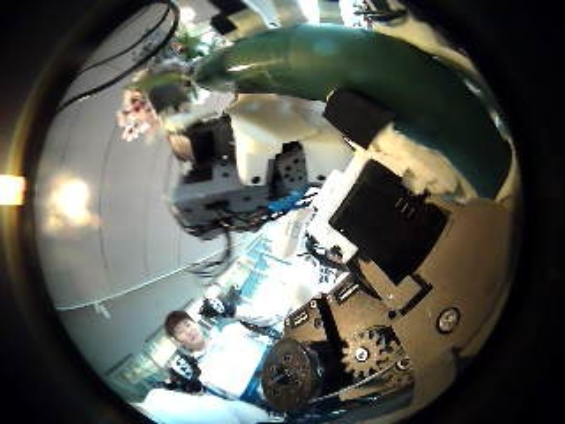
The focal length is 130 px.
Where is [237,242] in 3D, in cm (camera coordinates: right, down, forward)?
(-96.1, 80.0, 301.8)

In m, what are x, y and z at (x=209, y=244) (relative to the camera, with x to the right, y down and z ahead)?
(-1.216, 0.629, 2.146)

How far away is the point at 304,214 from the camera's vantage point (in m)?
0.33

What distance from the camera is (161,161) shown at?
102.4cm

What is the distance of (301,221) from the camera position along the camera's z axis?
1.093 ft

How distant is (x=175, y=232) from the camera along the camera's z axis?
4.689ft

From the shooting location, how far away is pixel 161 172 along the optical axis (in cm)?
106.4

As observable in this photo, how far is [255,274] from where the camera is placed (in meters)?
5.27

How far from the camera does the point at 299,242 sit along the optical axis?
1.179ft

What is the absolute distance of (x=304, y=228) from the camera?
34.9 cm

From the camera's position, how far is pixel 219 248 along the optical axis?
249.4cm

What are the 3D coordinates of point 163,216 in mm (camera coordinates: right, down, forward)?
(-1308, 84, 1215)
